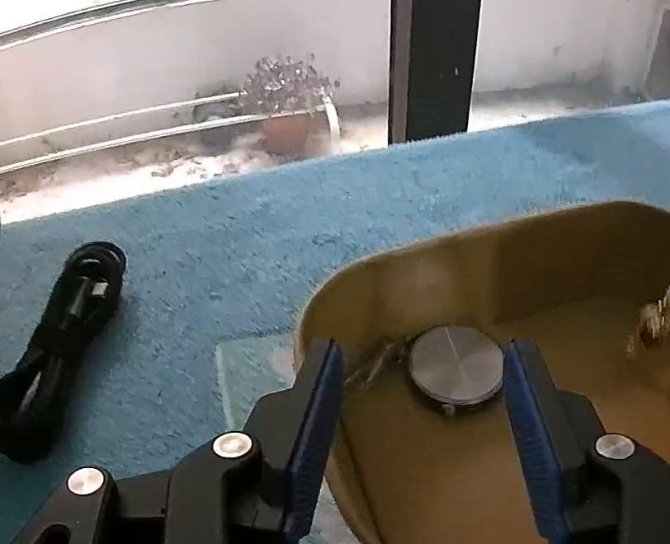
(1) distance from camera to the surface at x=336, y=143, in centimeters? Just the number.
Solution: 154.2
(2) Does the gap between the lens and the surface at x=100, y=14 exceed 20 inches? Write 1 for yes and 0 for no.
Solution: 1
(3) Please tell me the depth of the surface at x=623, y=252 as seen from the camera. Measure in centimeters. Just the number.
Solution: 18.8
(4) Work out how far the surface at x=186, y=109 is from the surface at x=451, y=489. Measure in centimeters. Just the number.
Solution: 169.4
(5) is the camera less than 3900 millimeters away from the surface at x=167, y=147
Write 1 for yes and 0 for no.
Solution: 1
